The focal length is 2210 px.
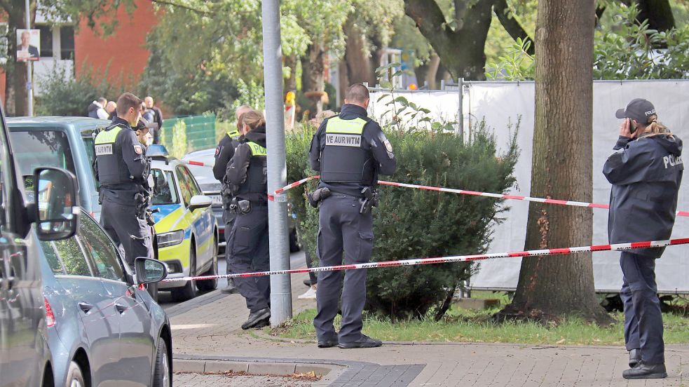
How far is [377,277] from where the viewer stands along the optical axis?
722 inches

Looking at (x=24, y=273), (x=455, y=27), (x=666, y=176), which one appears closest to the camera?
(x=24, y=273)

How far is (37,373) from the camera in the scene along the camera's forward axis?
7.98m

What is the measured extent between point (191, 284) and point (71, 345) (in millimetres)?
16135

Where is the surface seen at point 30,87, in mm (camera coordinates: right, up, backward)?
(-8964, 3011, -63031)

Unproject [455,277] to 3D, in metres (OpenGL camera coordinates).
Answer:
(0.92, -0.70, -18.34)

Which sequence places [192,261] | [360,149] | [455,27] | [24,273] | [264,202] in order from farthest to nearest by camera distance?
[455,27]
[192,261]
[264,202]
[360,149]
[24,273]

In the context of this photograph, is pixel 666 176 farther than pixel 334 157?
No

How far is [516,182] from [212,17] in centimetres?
5003

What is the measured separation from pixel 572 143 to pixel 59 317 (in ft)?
32.7

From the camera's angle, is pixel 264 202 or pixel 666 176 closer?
pixel 666 176

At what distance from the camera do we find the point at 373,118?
2067 centimetres

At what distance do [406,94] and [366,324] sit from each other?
5039 mm

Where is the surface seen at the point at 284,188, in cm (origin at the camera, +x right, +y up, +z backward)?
(-51, 4, -1877)

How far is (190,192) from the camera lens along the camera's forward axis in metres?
25.7

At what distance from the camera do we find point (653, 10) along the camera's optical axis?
102 feet

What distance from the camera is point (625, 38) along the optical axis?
24187 mm

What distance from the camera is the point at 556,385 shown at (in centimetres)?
1370

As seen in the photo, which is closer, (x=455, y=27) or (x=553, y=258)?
(x=553, y=258)

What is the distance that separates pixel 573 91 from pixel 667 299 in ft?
15.6

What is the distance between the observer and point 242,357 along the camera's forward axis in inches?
635

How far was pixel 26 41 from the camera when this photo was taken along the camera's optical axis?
58.2 meters

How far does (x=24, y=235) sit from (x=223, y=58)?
68.6 m
